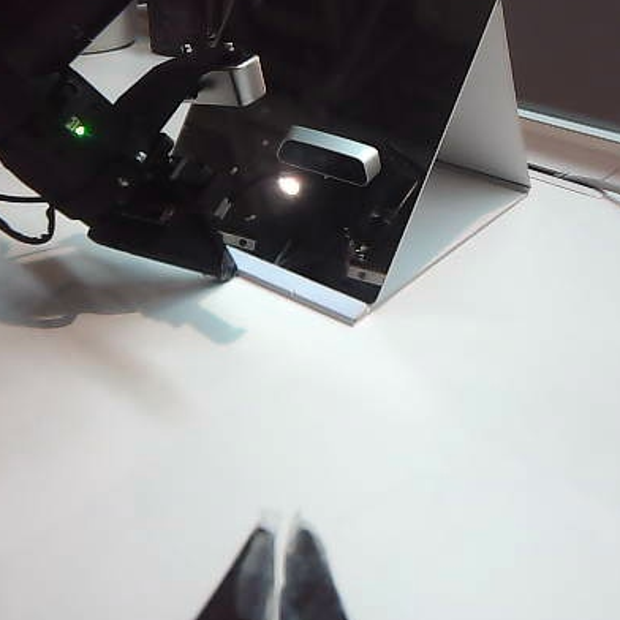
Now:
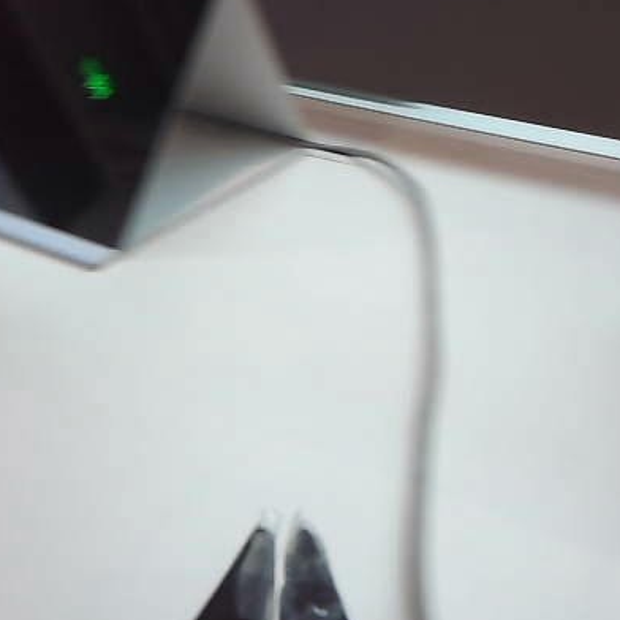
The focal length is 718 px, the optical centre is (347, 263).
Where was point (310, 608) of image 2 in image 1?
on the gripper
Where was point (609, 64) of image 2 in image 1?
out of view
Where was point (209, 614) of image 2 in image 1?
on the gripper
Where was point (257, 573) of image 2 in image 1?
on the gripper
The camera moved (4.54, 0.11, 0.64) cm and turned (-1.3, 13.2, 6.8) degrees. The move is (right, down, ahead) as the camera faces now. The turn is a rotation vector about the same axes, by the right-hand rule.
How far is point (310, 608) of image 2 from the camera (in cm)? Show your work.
In image 1: it moves with the camera, so can't triangulate
Estimated depth ≈ 8.4 cm
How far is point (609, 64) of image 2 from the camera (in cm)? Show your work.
In image 1: out of view, so can't triangulate
Estimated depth ≈ 64.1 cm
